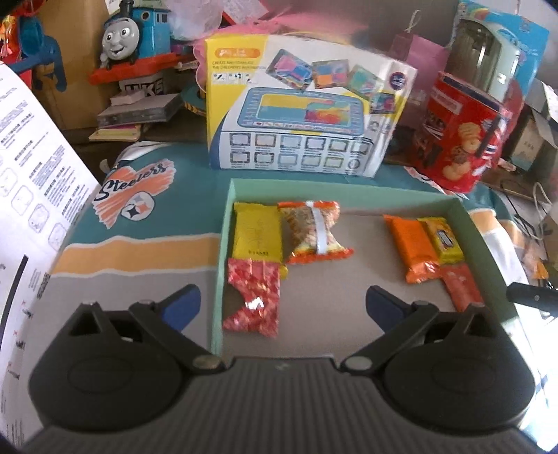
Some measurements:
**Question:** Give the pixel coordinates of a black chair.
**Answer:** not found

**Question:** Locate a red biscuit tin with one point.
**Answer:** (464, 139)

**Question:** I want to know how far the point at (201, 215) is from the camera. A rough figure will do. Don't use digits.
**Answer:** thirty-six centimetres

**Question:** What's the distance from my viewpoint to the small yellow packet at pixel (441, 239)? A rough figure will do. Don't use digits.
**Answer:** thirty-five centimetres

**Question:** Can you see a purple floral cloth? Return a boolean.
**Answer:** false

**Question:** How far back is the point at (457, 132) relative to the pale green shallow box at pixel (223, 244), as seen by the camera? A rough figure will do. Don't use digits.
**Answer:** twelve centimetres

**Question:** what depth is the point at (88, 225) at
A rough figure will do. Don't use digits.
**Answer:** thirty-three centimetres

